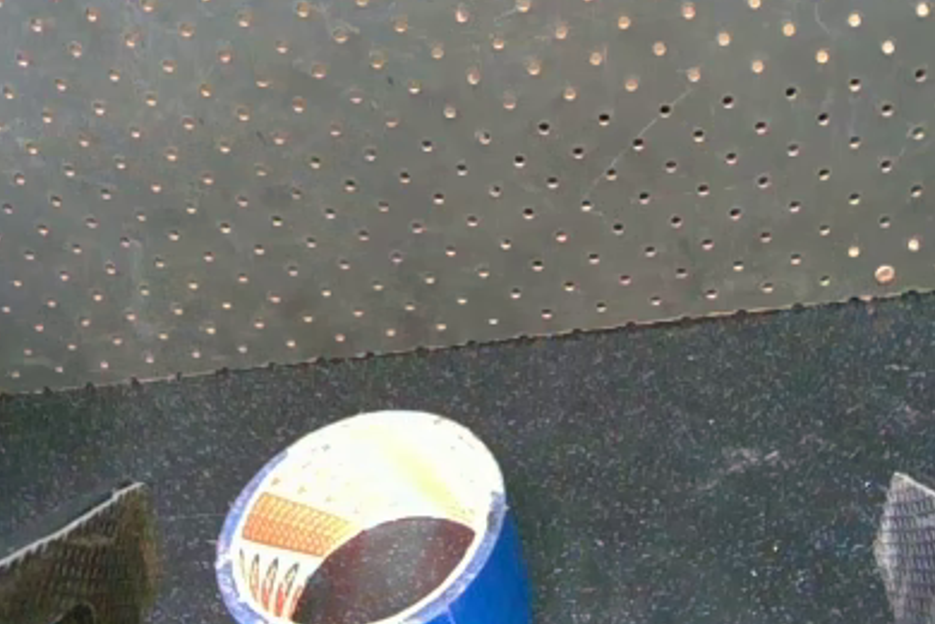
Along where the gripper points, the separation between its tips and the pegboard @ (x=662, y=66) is 24.1 centimetres.
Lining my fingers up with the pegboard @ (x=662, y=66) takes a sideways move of 5.3 centimetres right.
